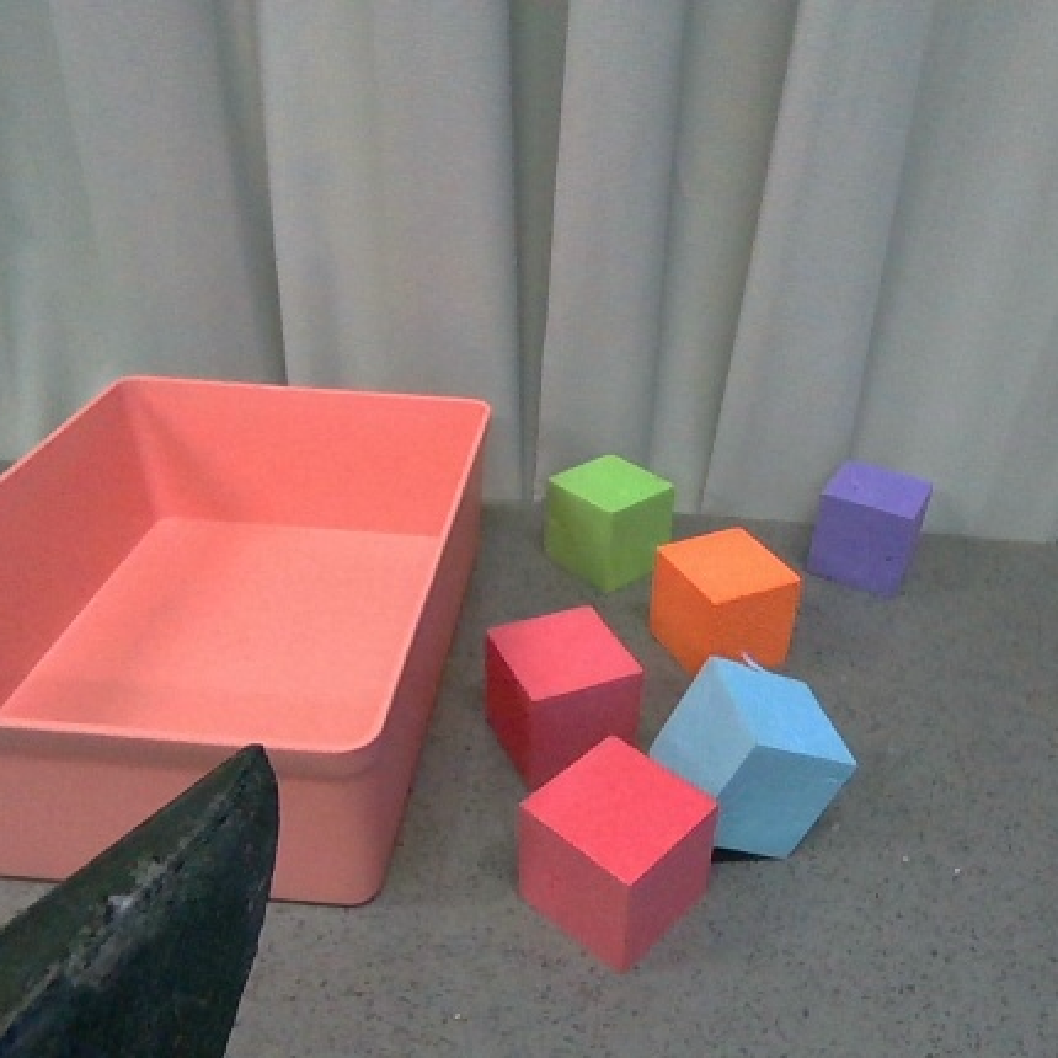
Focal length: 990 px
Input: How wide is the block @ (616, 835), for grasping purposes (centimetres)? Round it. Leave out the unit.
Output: 8
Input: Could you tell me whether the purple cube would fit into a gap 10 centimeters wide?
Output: yes
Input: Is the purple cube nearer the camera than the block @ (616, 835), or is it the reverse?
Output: block
